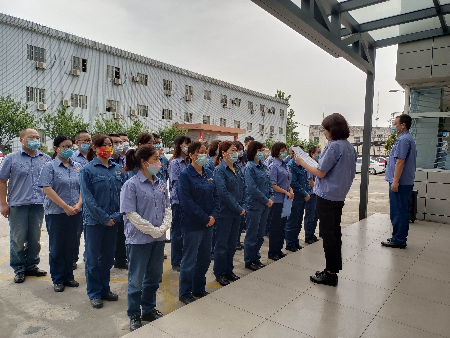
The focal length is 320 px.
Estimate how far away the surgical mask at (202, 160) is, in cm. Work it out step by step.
Opposite edges: (195, 160), (207, 160)
Physical span across the view: about 11.4 cm
Apparent span = 207 - 195 = 12 px
Distance = focal length * physical span / apparent span = 320 * 11.4 / 12 = 304.0 cm
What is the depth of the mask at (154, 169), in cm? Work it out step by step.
Opposite edges: (146, 167), (160, 164)
Physical span across the view: about 12.8 cm
Apparent span = sqrt((160 - 146)^2 + (167 - 164)^2) = 14 px
Distance = focal length * physical span / apparent span = 320 * 12.8 / 14 = 292.6 cm
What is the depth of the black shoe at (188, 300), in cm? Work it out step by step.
Opposite edges: (179, 300), (195, 300)
Physical span across the view: about 16.2 cm
Apparent span = 195 - 179 = 16 px
Distance = focal length * physical span / apparent span = 320 * 16.2 / 16 = 324.0 cm
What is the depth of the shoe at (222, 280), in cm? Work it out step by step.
Opposite edges: (215, 280), (228, 280)
Physical span across the view: about 14.6 cm
Apparent span = 228 - 215 = 13 px
Distance = focal length * physical span / apparent span = 320 * 14.6 / 13 = 359.4 cm
